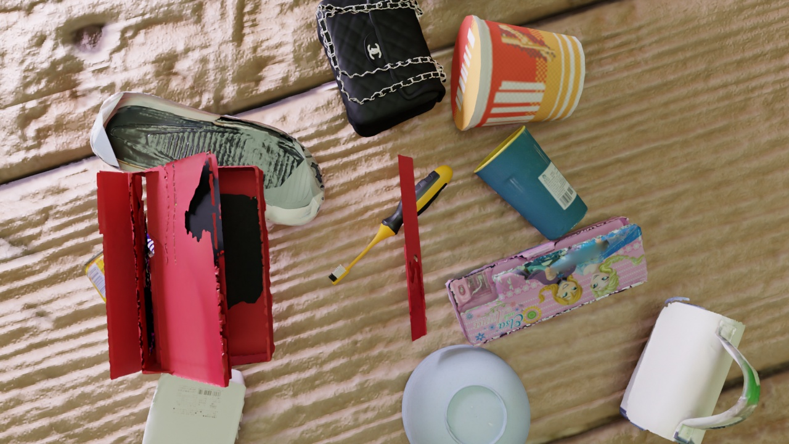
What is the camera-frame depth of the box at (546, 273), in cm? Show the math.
Edge pixels: (456, 315), (643, 244)
Real span parallel to the image plane ≈ 23.1 cm
Span in the image = sqrt((643 - 456)^2 + (315 - 244)^2) = 200 px
Focal length ≈ 570 px
Depth = focal length * real span / span in the image = 570 * 23.1 / 200 = 65.8 cm
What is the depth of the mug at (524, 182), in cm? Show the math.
Edge pixels: (496, 147), (575, 226)
Real span parallel to the image plane ≈ 13.0 cm
Span in the image = sqrt((575 - 496)^2 + (226 - 147)^2) = 112 px
Depth = focal length * real span / span in the image = 570 * 13.0 / 112 = 66.2 cm
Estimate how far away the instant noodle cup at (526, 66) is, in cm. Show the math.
Edge pixels: (451, 73), (585, 73)
Real span parallel to the image plane ≈ 15.3 cm
Span in the image = 585 - 451 = 134 px
Depth = focal length * real span / span in the image = 570 * 15.3 / 134 = 65.1 cm
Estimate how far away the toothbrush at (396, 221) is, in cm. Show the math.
Edge pixels: (449, 166), (336, 284)
Real span parallel to the image plane ≈ 19.5 cm
Span in the image = sqrt((449 - 336)^2 + (284 - 166)^2) = 163 px
Depth = focal length * real span / span in the image = 570 * 19.5 / 163 = 68.2 cm
